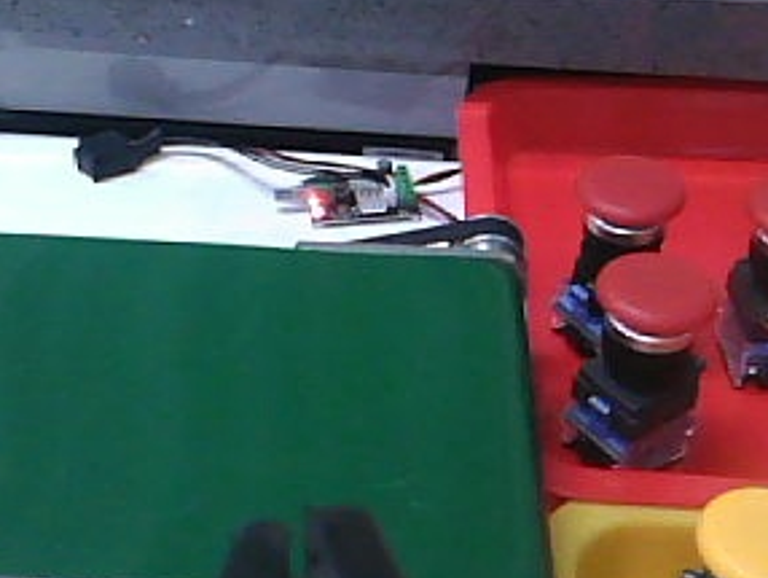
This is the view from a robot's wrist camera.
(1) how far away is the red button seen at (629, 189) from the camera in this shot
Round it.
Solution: roughly 46 cm
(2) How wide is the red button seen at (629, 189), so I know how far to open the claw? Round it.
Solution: roughly 3 cm
